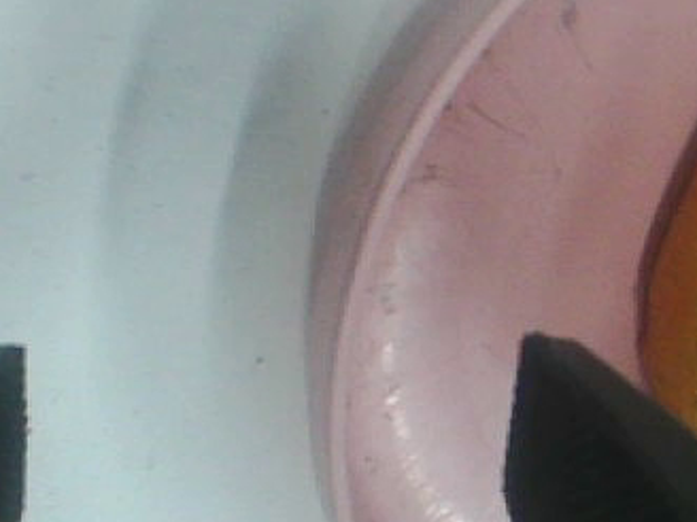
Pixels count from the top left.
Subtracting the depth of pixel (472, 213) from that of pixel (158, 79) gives -3.3 cm.
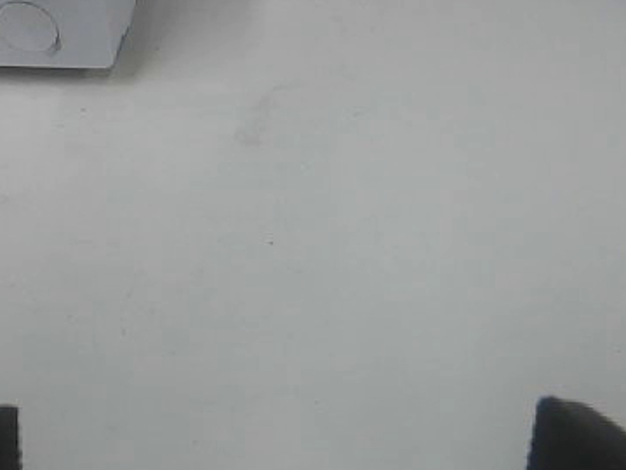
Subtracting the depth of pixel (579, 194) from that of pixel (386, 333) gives -6.4 cm.
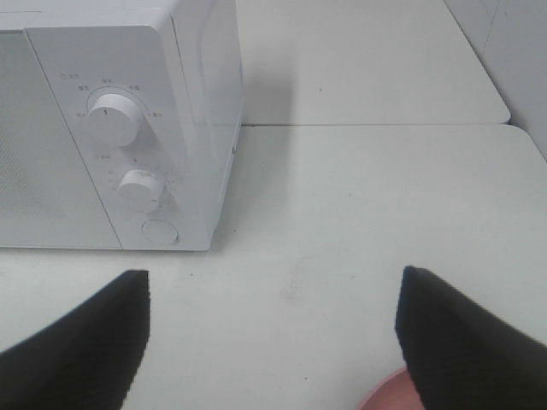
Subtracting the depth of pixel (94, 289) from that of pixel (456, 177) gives 10.3 cm.
